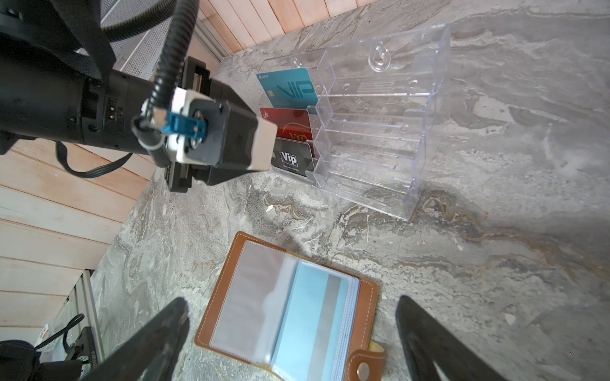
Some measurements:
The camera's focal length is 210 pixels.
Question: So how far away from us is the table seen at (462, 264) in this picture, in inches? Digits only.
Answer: 6.4

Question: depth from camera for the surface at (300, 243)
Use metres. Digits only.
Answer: 0.248

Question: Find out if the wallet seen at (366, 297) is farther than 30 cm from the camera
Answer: no

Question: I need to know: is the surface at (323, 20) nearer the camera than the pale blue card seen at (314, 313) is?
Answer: no

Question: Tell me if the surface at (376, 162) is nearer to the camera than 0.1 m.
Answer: no

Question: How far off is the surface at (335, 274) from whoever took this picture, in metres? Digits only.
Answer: 0.201

